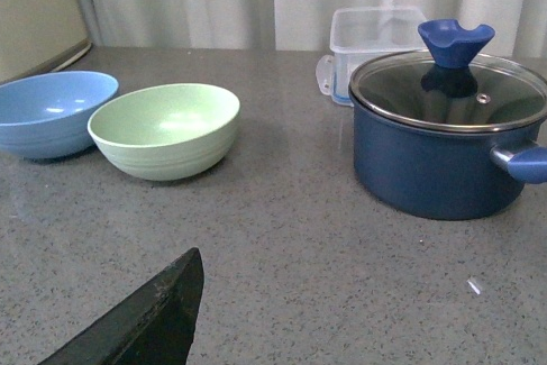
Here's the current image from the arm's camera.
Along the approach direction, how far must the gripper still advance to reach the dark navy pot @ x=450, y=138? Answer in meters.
0.211m
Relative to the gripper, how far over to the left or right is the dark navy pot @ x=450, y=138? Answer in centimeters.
Right 7.0cm
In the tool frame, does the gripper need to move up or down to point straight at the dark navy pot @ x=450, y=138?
Down
